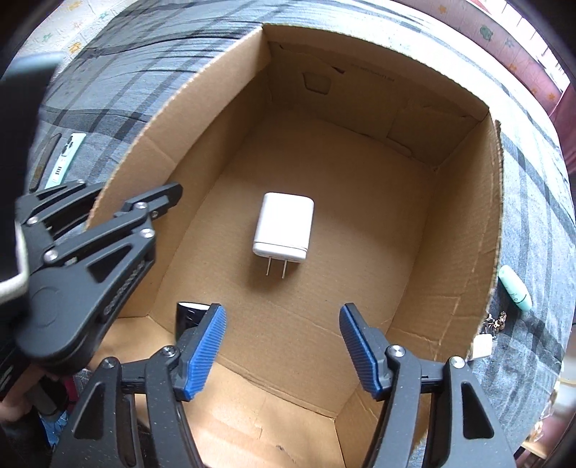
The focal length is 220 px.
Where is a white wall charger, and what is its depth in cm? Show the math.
Position in the image: (282, 227)
Opposite edges: (255, 231), (309, 239)
Size in pixels = sqrt((309 - 255)**2 + (239 - 231)**2) = 55 px
Actual size ~ 4.2 cm
Depth = focal length * actual size / size in pixels = 220 * 4.2 / 55 = 16.8 cm
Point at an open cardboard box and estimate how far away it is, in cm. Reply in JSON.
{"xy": [464, 223], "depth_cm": 11.8}
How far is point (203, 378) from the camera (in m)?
0.075
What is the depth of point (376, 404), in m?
0.120
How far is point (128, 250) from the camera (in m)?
0.086
